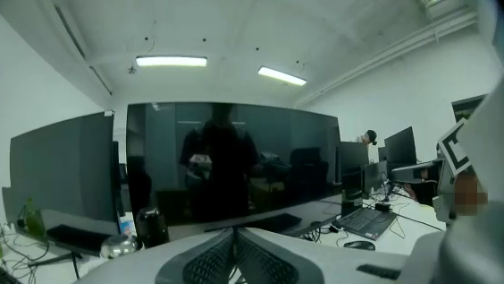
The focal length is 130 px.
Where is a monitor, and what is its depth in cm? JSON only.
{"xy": [203, 163], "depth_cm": 28.1}
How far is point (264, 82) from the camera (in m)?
3.318
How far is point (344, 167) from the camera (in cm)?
94.0
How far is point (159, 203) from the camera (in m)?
0.258
